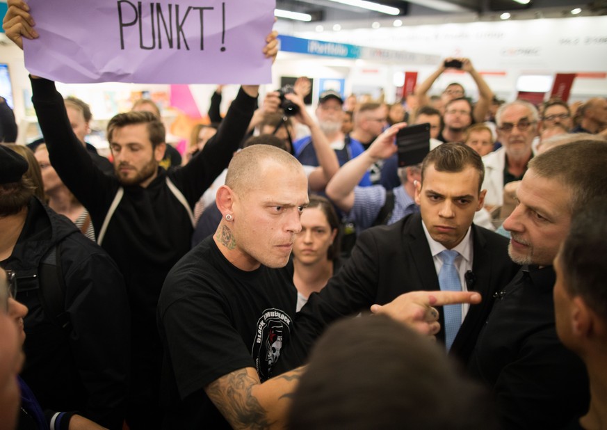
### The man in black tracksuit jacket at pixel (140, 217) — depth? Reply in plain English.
The camera is separated from the man in black tracksuit jacket at pixel (140, 217) by 172 cm.

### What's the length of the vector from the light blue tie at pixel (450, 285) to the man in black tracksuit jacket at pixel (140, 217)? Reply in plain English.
The real-world distance between the light blue tie at pixel (450, 285) and the man in black tracksuit jacket at pixel (140, 217) is approximately 92 cm.

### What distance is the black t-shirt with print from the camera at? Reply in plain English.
Looking through the camera, the black t-shirt with print is about 111 cm away.

